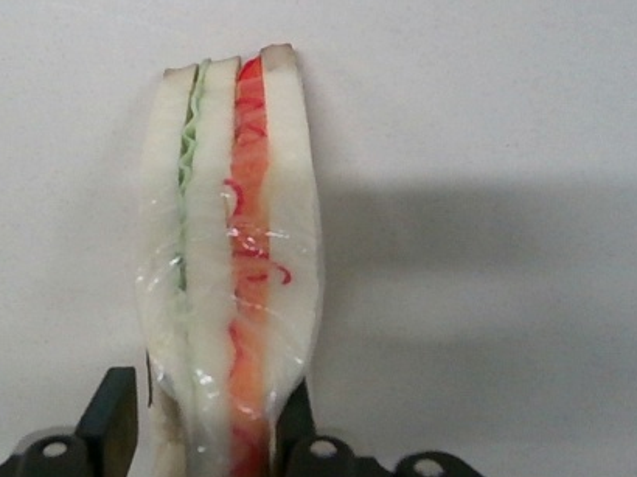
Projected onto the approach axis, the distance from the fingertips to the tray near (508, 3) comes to 2 in.
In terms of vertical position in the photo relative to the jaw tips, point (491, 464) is further down.
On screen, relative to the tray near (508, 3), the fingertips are lower.
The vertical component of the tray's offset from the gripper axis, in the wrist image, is 4 in up.
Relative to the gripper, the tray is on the right.
